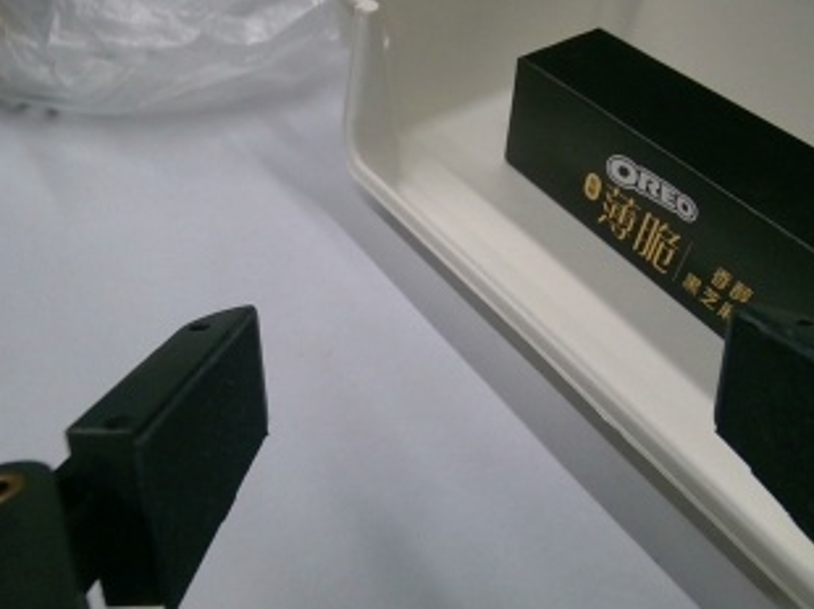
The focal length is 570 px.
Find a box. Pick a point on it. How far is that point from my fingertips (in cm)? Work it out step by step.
Where the fingertips would meet: at (485, 327), depth ≈ 11.2 cm
Box: at (739, 203), depth ≈ 18.4 cm
Ahead = object depth - fingertip depth = 18.4 - 11.2 = 7.2 cm
Right of the fingertips ≈ 8.8 cm
Down from the fingertips ≈ -3.6 cm
Straight-line distance = sqrt(ahead^2 + right^2 + down^2) = sqrt(7.2^2 + 8.8^2 + (-3.6)^2) = 11.9 cm
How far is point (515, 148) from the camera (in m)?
0.266
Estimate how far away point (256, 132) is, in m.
0.284
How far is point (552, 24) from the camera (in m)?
0.304
